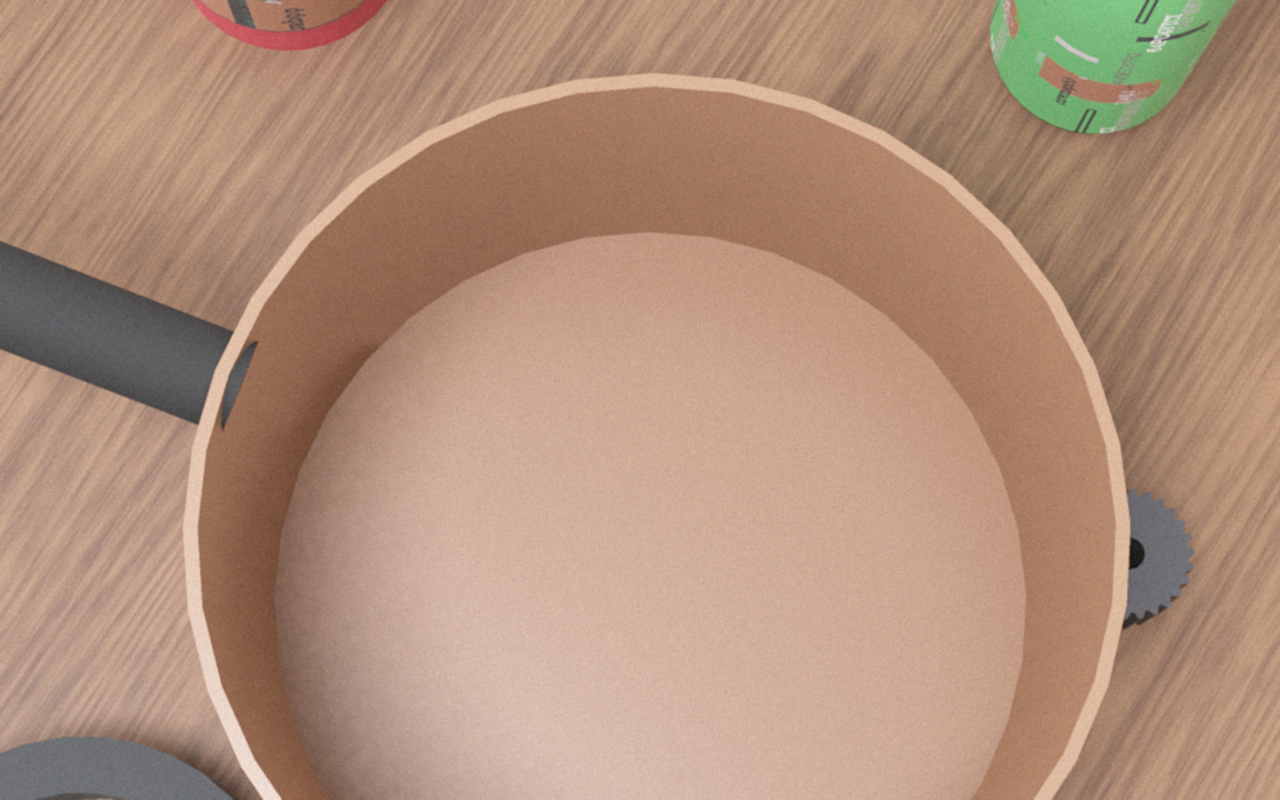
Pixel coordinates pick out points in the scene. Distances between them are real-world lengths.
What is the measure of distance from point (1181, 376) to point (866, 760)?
12.8 cm

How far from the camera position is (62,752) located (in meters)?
0.668

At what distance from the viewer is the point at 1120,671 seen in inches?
27.50

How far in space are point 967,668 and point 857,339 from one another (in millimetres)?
88

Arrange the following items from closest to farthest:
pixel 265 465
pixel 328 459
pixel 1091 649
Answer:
pixel 1091 649, pixel 265 465, pixel 328 459

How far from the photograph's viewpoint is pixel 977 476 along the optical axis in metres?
0.704

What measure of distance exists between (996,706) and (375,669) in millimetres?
155

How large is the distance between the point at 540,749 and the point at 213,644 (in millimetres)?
127

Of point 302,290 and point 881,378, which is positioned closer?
point 302,290

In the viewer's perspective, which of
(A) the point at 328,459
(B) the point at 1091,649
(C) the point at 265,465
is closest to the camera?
(B) the point at 1091,649

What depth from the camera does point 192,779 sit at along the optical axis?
2.189 feet

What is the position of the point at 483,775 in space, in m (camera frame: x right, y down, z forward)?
(-0.039, 0.093, 0.688)

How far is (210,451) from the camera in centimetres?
59.5

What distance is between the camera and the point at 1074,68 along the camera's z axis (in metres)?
0.679

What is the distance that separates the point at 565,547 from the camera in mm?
700

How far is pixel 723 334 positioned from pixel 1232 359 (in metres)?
0.131

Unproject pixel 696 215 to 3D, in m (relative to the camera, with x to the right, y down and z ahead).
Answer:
(0.014, -0.046, 0.699)

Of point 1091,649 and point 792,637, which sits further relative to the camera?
point 792,637

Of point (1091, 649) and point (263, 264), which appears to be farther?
point (263, 264)

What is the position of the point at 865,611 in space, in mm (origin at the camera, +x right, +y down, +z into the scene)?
(56, 53, 697)

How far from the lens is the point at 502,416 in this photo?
2.317 ft

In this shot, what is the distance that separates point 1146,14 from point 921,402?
4.87 inches

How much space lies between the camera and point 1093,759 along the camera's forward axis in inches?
27.32
